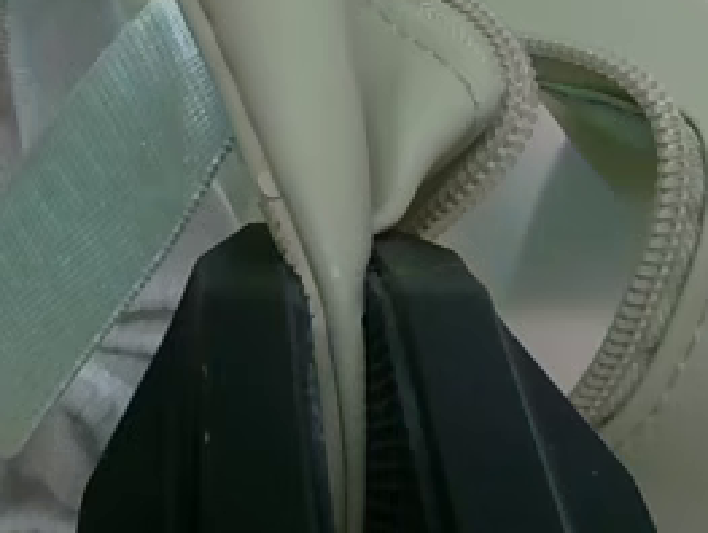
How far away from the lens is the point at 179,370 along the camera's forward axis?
0.07 meters

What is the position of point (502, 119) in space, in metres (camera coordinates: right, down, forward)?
(0.013, -0.014, 0.099)

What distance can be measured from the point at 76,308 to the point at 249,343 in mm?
36

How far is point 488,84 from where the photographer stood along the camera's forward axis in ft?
0.33

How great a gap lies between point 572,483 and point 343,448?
1.8cm

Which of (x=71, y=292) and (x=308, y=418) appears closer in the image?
(x=308, y=418)

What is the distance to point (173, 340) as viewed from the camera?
2.93 inches

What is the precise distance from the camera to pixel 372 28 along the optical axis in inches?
4.09

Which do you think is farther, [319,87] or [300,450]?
[319,87]

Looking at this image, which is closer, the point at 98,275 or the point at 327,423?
the point at 327,423

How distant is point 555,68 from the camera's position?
0.11 metres

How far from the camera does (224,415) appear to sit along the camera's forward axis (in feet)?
0.23

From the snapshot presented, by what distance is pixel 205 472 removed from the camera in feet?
0.22

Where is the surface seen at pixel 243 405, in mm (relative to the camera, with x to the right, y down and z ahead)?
(-7, 9, 70)

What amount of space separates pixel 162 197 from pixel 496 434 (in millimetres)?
42

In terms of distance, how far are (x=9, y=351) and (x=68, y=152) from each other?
0.02m

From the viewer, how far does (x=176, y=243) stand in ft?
0.34
